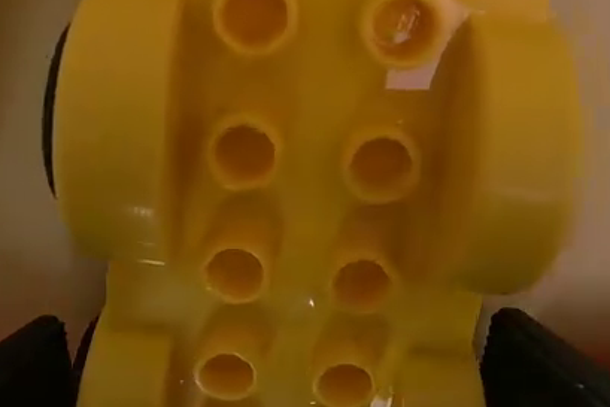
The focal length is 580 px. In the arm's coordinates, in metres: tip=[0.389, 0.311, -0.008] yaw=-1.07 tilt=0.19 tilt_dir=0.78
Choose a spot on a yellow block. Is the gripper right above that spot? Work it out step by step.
Yellow block: at (310, 143)
Spot straight below the gripper: (278, 346)
Gap right in the image ≈ 0.005 m
Gap up in the image ≈ 0.039 m
Image right, in the arm's axes = (cos(yaw), sin(yaw)) = (cos(-1.07), sin(-1.07)) = (0.480, -0.877)
Image up, in the arm's axes = (-sin(yaw), cos(yaw)) = (0.877, 0.480)
Move = gap right × image right + gap up × image up = 0.005 × (0.480, -0.877) + 0.039 × (0.877, 0.480) = (0.037, 0.014) m
Goal = tip + move = (0.389, 0.311) + (0.037, 0.014) = (0.426, 0.325) m
Length of the move = √(0.037² + 0.014²) = 0.040 m
Lined up (within 0.02 m)? 0.040 ≥ 0.02, so no
